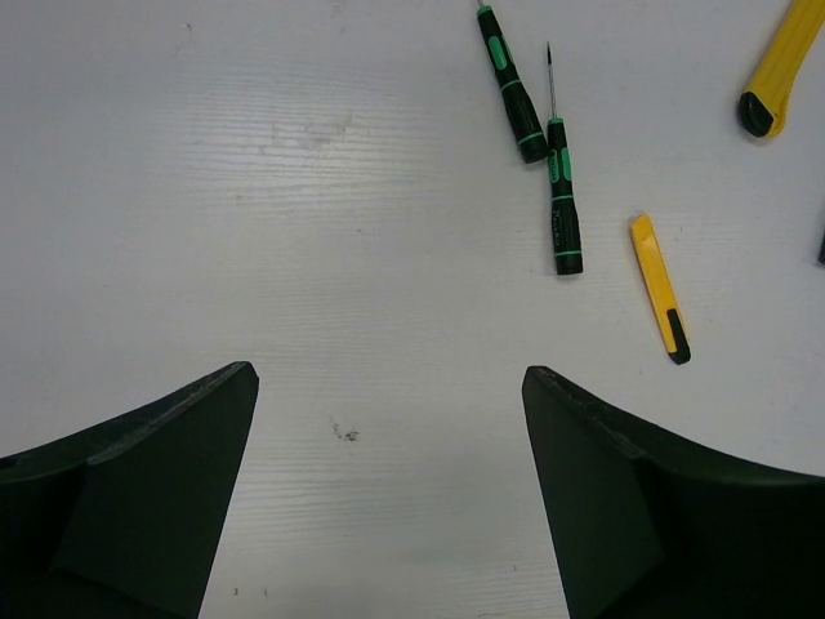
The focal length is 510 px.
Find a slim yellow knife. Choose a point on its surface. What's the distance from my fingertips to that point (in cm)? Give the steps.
Where the fingertips would meet: pixel (388, 375), depth ≈ 14.9 cm
Slim yellow knife: pixel (661, 286), depth ≈ 32.3 cm
Ahead = object depth − fingertip depth = 32.3 − 14.9 = 17.4 cm
Right of the fingertips ≈ 17.0 cm
Down from the fingertips ≈ -3.7 cm
Total distance = √(ahead² + right² + down²) = √(17.4² + 17.0² + (-3.7)²) = 24.6 cm
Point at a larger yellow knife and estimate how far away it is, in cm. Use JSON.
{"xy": [780, 71], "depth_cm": 31.7}
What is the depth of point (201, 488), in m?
0.114
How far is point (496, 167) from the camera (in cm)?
31.6
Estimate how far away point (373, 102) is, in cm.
30.8
